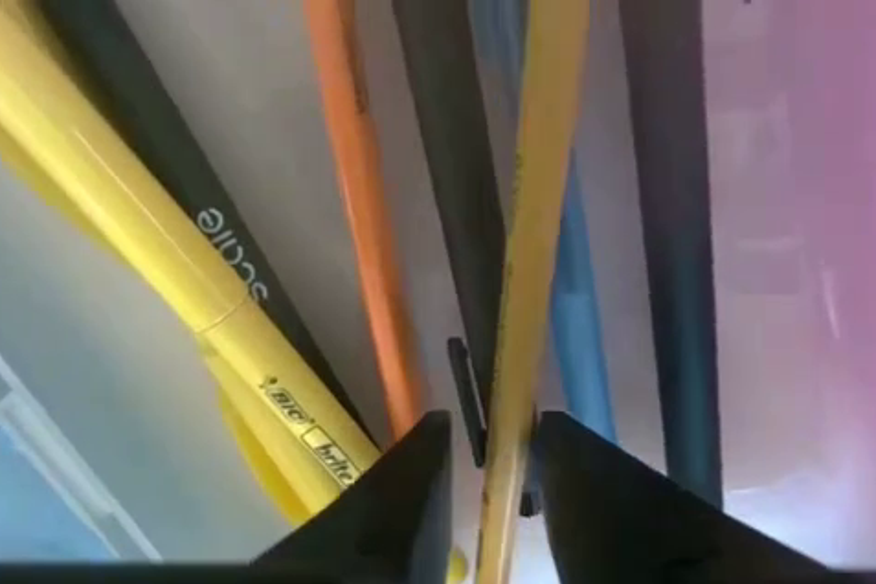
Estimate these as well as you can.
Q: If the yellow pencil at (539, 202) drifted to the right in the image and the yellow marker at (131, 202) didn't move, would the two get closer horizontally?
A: no
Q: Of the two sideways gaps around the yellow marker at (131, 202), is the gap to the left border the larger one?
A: no
